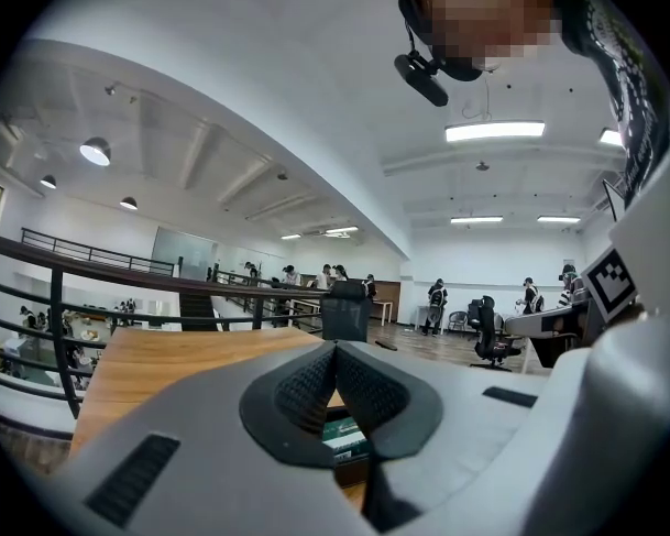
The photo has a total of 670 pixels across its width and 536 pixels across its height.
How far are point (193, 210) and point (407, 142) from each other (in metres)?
6.333

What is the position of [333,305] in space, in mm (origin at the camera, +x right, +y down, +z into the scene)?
(-10, 341, 1493)

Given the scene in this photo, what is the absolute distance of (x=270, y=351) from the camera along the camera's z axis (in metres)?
0.678

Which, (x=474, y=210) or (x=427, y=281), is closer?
(x=474, y=210)

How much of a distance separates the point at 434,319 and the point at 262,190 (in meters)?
6.106

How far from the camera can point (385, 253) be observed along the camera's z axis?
5.643 metres

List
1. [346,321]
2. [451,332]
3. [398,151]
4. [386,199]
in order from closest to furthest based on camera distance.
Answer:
[346,321] → [398,151] → [386,199] → [451,332]

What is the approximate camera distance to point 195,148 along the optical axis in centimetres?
261.5

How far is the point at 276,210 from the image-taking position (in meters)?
5.131

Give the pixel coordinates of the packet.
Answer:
(342, 436)

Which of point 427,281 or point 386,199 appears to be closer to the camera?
point 386,199

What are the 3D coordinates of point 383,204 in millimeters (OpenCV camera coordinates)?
(940, -1236, 3029)

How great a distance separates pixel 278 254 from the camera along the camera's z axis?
5.571m

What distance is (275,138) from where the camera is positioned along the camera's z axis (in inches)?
42.99

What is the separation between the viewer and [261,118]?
0.963 metres

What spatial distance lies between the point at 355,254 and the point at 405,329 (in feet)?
10.186

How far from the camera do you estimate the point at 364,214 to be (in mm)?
2351

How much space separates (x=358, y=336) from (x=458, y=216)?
455.6 centimetres
